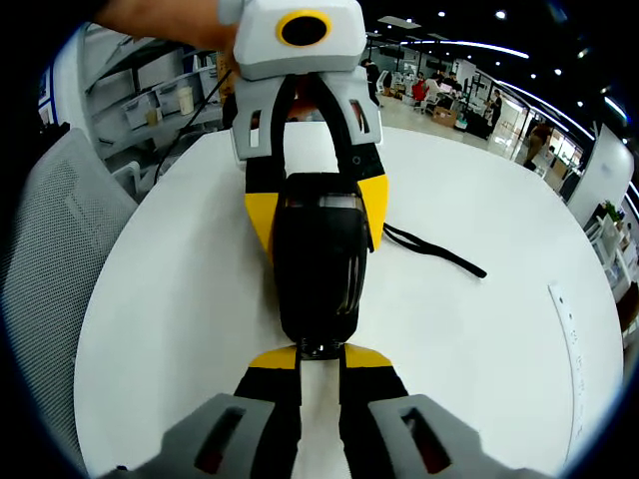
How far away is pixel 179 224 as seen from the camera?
0.638 feet

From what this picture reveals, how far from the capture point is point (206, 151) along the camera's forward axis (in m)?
0.322

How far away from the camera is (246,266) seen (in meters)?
0.164

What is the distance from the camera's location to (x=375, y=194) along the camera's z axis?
0.122 metres

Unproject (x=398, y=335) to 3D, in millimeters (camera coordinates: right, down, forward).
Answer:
(53, 61, 131)

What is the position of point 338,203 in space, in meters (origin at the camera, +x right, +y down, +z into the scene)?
(0.007, -0.019, 0.089)

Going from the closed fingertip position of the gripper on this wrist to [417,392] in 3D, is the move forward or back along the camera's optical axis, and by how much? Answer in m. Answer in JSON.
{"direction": "back", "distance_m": 0.022}

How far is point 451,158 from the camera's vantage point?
34.4 cm

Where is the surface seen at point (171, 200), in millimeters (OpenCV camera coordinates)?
(-203, -64, 224)

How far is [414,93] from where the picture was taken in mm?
3283

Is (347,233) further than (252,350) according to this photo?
No

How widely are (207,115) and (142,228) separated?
0.882 metres

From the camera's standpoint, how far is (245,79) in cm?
9.7

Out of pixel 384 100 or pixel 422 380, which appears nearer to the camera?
pixel 422 380

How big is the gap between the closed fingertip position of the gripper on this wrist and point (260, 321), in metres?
0.050

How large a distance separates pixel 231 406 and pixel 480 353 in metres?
0.171

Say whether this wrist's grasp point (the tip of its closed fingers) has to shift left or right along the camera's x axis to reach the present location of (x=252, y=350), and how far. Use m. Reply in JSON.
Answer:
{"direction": "left", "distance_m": 0.051}

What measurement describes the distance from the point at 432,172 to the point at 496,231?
137 millimetres

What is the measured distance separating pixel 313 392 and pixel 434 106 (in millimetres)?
4649

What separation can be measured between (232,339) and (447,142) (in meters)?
0.575

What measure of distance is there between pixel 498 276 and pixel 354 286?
186mm

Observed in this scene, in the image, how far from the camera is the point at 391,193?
9.37 inches

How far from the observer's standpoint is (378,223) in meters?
0.127

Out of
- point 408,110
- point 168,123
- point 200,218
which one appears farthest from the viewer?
point 408,110

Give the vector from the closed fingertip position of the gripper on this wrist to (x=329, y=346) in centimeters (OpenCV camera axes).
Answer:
(-0.1, -1.2, -2.7)

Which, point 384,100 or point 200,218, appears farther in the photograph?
point 384,100

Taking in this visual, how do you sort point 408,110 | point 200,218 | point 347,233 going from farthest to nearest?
point 408,110 > point 200,218 > point 347,233
